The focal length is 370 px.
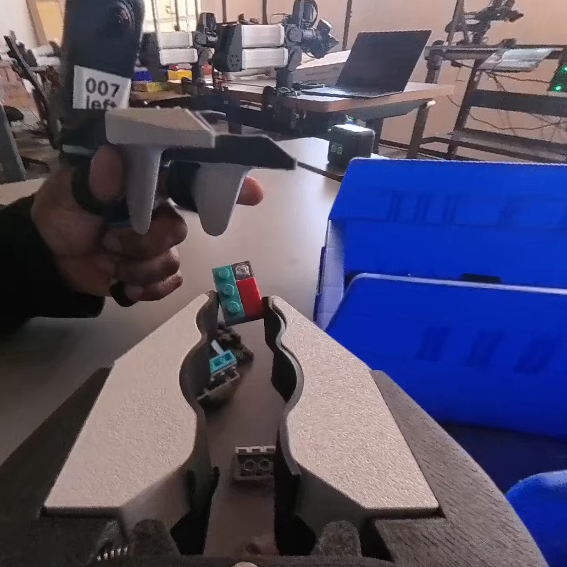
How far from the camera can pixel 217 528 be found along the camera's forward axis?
0.161 m

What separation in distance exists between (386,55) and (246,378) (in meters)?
1.630

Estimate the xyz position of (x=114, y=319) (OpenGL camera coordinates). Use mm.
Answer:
(-148, -34, -303)

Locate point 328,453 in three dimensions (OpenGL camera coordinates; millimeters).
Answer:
(9, -35, -71)

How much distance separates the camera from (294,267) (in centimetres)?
39.0

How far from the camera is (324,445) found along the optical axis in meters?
0.073

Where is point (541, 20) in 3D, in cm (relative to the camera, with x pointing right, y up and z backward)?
(186.5, 188.7, -327.4)

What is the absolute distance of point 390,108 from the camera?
61.45 inches

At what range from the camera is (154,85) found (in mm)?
2423

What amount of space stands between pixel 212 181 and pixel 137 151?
0.199 ft

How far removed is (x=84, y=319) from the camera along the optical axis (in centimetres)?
30.0

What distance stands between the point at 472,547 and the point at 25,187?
0.712 metres

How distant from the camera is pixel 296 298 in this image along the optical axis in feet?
1.122

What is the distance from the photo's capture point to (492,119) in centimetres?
350.2

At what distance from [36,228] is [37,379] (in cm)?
10.8

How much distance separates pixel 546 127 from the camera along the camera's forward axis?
3072 millimetres
